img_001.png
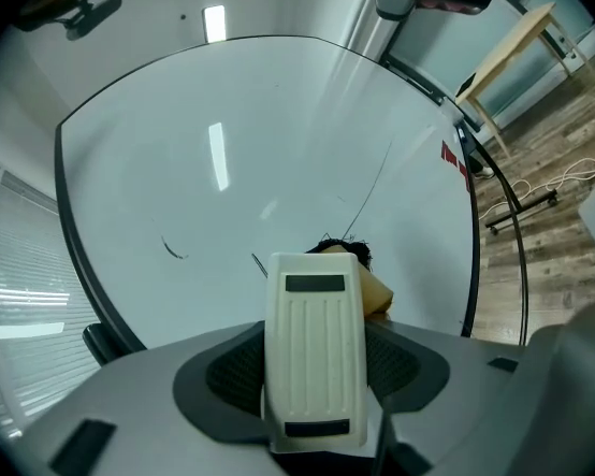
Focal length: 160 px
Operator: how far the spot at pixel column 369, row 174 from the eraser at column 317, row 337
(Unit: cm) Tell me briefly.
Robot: Around 18.3 cm.
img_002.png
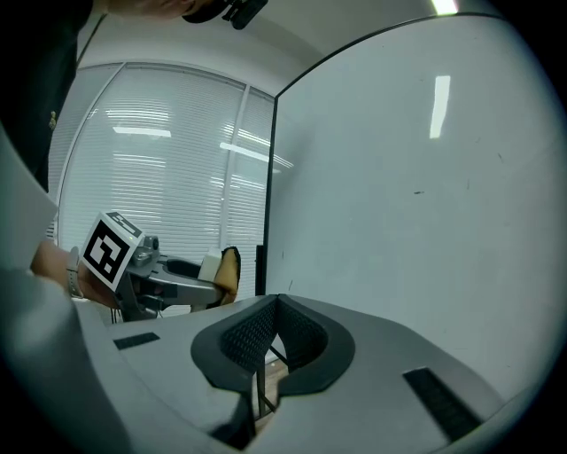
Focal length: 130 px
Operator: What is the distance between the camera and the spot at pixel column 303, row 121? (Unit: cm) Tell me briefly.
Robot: Roughly 30.8 cm from the viewpoint.
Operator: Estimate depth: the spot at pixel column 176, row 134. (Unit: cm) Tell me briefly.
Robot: It's about 61.4 cm away.
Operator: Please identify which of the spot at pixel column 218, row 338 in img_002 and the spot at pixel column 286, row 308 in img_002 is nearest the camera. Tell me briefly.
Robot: The spot at pixel column 218, row 338 in img_002 is nearer.
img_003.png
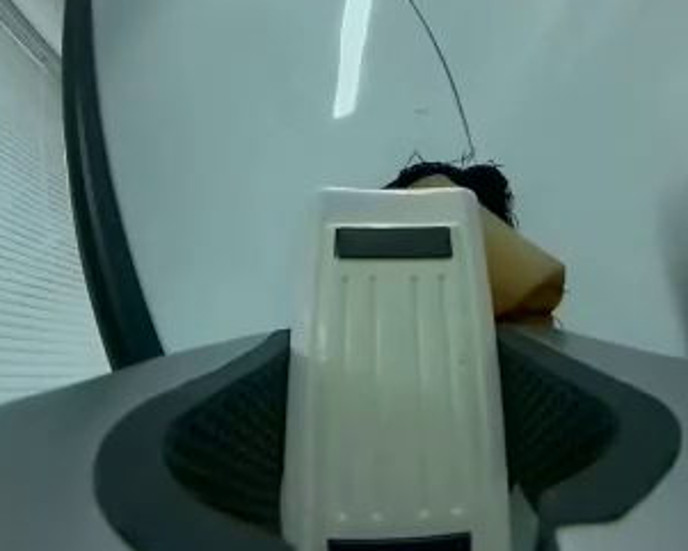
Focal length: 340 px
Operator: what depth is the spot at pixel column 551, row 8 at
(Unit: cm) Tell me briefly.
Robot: I'd say 16.1 cm.
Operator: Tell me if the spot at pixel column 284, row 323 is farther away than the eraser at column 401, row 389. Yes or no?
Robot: yes
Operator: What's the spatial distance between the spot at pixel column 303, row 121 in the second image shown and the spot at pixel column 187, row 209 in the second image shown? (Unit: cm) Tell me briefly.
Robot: ~75.1 cm
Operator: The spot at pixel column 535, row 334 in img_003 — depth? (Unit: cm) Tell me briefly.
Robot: That's 8.3 cm.
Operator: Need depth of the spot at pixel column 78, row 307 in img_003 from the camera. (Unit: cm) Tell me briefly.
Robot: About 12.4 cm from the camera.
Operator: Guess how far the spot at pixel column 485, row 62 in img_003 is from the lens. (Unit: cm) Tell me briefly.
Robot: It's 14.9 cm away.
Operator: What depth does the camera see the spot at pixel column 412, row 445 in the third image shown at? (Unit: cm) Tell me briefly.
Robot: 8.1 cm from the camera.
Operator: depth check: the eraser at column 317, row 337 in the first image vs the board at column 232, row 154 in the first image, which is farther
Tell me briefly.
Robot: The board is farther.
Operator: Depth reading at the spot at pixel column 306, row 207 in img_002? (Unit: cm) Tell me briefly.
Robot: Close to 29.2 cm.
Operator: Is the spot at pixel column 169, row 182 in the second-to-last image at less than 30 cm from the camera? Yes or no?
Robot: no
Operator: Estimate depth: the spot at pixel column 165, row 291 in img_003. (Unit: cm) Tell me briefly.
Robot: About 12.6 cm.
